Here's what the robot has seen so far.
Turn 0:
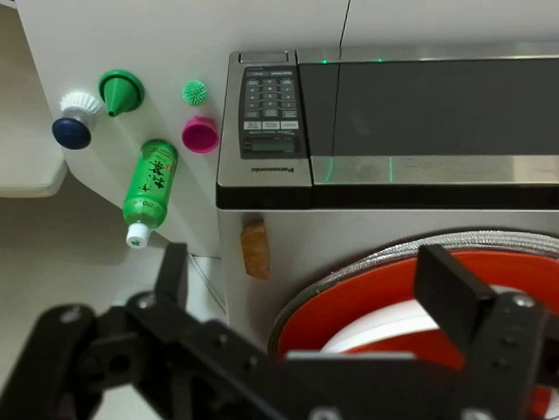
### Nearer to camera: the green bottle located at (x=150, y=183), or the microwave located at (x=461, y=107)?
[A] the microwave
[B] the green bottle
[A]

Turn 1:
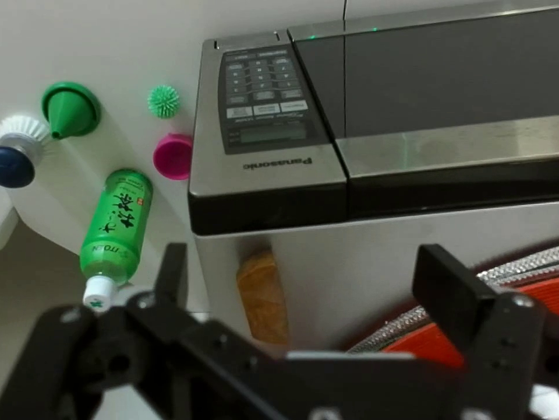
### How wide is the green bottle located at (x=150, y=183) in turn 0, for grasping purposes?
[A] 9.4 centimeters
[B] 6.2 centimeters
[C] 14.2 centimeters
[B]

